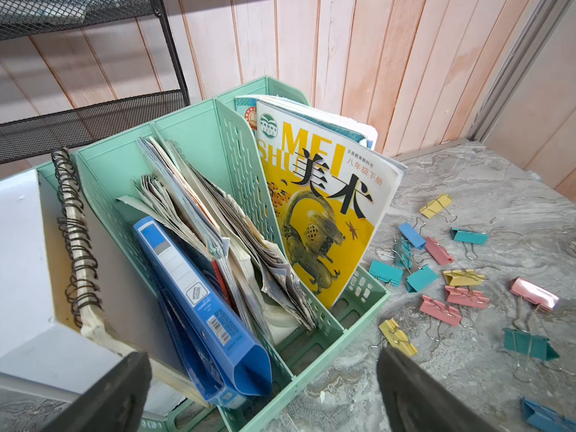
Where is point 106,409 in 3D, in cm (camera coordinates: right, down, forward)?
(-5.2, 5.2, 6.3)

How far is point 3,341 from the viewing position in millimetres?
117

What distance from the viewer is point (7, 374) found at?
0.12 m

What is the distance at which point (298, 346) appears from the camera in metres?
0.36

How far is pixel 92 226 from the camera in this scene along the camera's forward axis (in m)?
0.17

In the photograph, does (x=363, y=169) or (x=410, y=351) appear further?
(x=410, y=351)

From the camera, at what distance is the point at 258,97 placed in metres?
0.30

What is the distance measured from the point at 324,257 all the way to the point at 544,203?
51.4 centimetres

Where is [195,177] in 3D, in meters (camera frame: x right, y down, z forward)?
(-0.104, -0.040, 0.261)

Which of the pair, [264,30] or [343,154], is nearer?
[343,154]

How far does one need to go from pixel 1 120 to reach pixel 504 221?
89.2cm

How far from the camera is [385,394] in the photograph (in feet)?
0.30

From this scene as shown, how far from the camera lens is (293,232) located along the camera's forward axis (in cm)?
38.6

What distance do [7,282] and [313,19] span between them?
49.4 centimetres

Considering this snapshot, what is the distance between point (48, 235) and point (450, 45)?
713 millimetres

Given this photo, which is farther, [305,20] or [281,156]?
[305,20]

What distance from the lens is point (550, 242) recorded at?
1.612ft

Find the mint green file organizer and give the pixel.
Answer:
(335,337)
